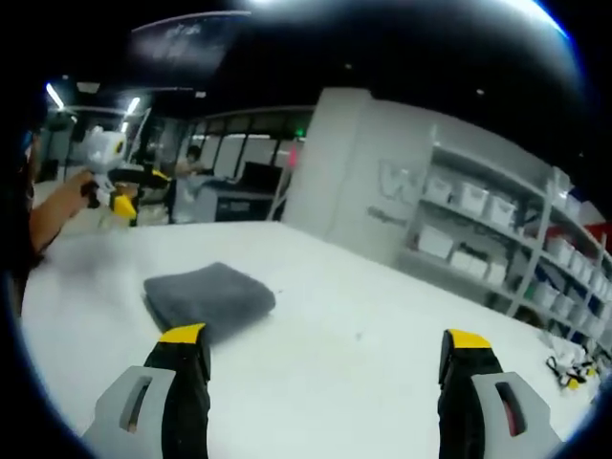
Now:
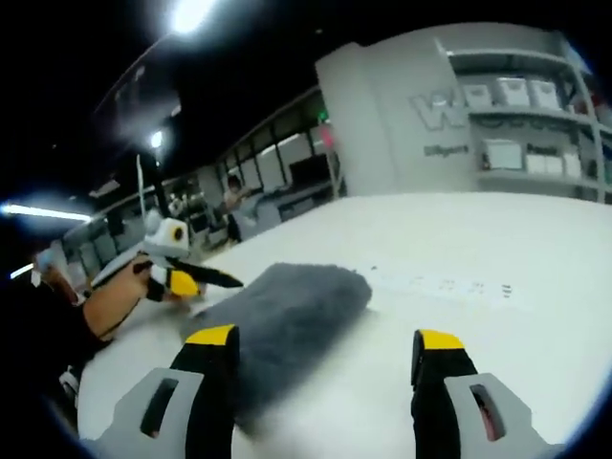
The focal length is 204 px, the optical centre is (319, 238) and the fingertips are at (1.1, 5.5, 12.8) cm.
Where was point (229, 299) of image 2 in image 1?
[175, 277]
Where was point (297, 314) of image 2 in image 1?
[222, 305]
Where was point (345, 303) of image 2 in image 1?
[255, 308]
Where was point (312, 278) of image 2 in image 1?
[244, 284]
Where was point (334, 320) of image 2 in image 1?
[243, 315]
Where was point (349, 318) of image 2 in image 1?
[253, 318]
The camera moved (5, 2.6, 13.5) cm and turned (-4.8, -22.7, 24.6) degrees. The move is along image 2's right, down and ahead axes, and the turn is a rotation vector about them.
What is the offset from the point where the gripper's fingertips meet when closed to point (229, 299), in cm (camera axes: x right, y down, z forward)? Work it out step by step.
In image 1: (175, 277)
Lens distortion: too large to triangulate
Depth ≈ 24.0 cm
Right of the camera ≈ -11.7 cm
Down from the camera ≈ 8.0 cm
Offset = (right, down, depth) - fingertips = (-11.7, 8.0, 24.0) - (1.1, 5.5, 12.8) = (-12.8, 2.5, 11.2) cm
Would closing now pinch that exact spot? no
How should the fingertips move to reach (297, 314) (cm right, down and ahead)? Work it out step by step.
In image 1: (222, 305)
Lens distortion: too large to triangulate
Depth ≈ 17.2 cm
Right of the camera ≈ -1.9 cm
Down from the camera ≈ 6.7 cm
Offset = (right, down, depth) - fingertips = (-1.9, 6.7, 17.2) - (1.1, 5.5, 12.8) = (-3.0, 1.2, 4.4) cm
Would closing now pinch that exact spot? no
